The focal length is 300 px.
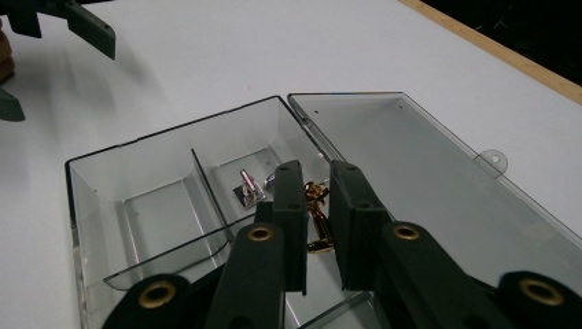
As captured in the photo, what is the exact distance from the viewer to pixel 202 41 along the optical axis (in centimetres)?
31.3

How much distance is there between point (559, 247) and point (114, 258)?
0.262 metres

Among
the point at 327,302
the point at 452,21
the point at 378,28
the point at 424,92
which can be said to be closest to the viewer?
the point at 327,302

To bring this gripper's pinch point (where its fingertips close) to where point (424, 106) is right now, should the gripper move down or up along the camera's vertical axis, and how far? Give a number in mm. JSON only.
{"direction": "up", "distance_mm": 57}

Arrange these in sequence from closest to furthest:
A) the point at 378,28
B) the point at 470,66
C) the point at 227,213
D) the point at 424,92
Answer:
the point at 227,213, the point at 424,92, the point at 470,66, the point at 378,28

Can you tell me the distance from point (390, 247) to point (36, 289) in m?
0.185

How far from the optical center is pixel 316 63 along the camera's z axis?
0.295m

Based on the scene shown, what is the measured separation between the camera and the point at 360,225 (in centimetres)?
7.2

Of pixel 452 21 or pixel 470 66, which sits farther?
pixel 452 21

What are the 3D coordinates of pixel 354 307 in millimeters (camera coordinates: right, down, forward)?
(33, 74, 152)

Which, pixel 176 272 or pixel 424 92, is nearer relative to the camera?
pixel 176 272

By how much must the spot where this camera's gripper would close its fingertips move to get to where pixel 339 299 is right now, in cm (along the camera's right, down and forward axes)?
(1.7, 6.4, 4.3)

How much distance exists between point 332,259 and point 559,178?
7.11 inches

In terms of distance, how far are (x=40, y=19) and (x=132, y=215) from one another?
0.298 m

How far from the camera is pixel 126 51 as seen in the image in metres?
0.296

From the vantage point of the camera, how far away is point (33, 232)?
17.4 centimetres

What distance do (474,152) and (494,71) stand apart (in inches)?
4.95

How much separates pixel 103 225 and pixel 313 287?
0.119 meters

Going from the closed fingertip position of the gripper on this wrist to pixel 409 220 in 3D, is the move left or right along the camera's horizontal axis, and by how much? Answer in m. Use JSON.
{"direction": "right", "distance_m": 0.066}

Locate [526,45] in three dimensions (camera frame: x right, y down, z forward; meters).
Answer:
(1.203, -0.606, 1.511)

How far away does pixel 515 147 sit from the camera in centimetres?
23.1

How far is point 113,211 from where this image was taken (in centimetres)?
18.4

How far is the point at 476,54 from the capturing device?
315 mm

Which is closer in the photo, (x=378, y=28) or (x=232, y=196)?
(x=232, y=196)

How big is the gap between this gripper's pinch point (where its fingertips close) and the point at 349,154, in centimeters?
11.5

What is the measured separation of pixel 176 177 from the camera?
19.6cm

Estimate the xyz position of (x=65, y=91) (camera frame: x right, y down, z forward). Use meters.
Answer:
(-0.194, -0.063, 0.255)
